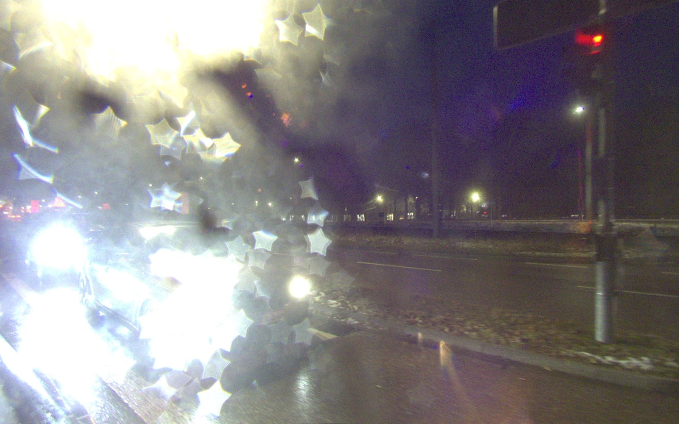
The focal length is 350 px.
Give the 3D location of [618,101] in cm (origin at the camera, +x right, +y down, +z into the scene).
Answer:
(279, -105, 347)

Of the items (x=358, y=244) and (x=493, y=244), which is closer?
(x=493, y=244)

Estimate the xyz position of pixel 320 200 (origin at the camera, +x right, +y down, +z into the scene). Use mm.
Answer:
(-2621, -1929, 65696)

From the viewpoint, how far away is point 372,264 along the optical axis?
10.8m

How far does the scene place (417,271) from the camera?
937 centimetres

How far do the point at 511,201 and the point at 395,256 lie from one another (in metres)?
41.3

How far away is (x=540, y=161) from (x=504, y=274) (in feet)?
178

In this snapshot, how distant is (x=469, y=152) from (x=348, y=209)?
2190 cm

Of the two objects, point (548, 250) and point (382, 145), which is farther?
point (382, 145)

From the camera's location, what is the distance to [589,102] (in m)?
3.95

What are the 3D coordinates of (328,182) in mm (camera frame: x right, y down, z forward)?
(-1023, -4908, 62683)

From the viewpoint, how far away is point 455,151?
2149 inches

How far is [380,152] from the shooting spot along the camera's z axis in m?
63.1

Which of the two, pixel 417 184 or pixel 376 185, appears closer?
pixel 417 184

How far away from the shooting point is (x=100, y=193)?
4621 centimetres

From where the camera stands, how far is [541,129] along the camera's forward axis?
49.6 m

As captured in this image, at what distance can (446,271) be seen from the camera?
9427 mm

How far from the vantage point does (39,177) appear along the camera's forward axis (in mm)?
25683

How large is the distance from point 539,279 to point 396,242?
25.8ft

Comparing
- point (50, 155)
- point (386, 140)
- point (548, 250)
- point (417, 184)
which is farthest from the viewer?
point (386, 140)

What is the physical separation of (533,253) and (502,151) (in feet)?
128

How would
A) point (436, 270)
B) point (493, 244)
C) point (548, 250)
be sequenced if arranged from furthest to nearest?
point (493, 244)
point (548, 250)
point (436, 270)

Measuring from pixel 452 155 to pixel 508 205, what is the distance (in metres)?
10.1
